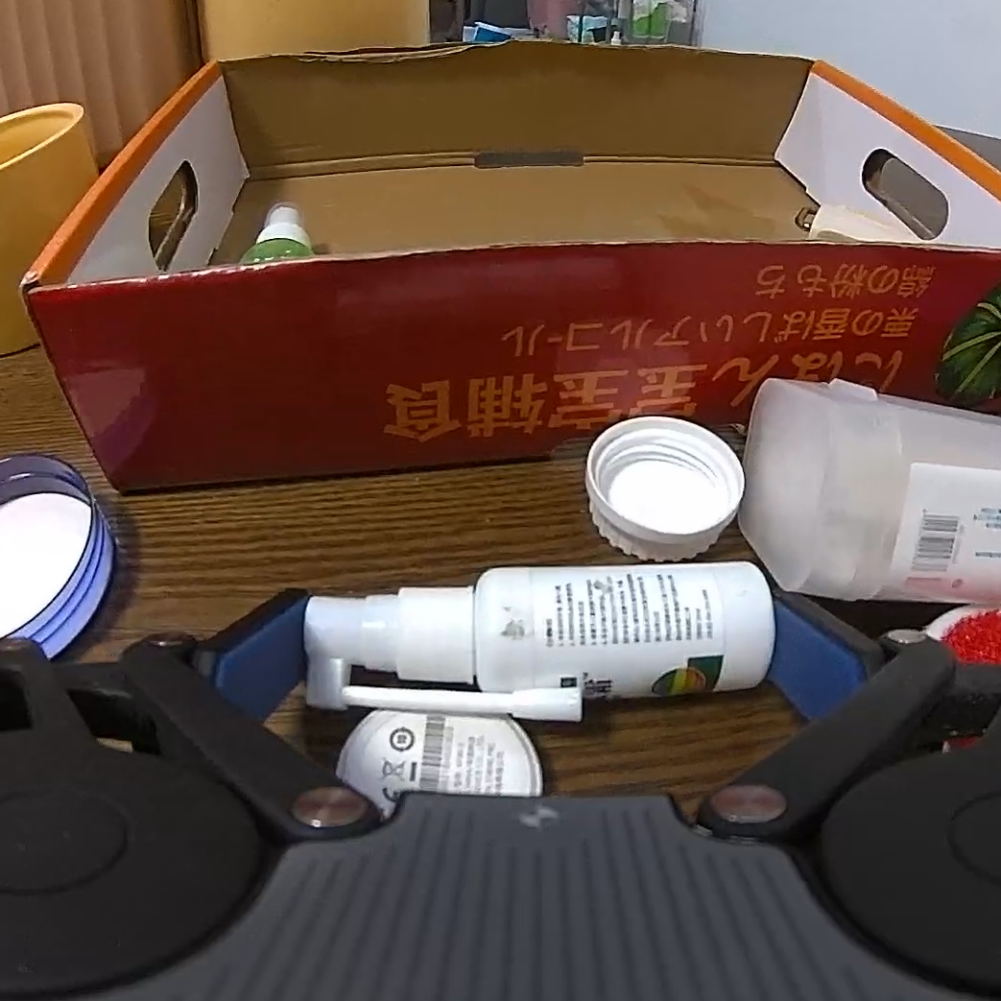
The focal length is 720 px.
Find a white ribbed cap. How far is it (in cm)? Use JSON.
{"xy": [665, 489], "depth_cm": 18.0}
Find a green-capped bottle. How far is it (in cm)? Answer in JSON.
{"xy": [281, 240], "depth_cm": 23.8}
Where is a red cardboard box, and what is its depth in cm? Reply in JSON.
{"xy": [545, 348], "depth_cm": 17.5}
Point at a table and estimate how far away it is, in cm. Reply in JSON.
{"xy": [372, 540], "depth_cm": 18.0}
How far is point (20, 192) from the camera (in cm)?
20.2
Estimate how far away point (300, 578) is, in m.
0.169
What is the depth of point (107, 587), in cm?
15.9
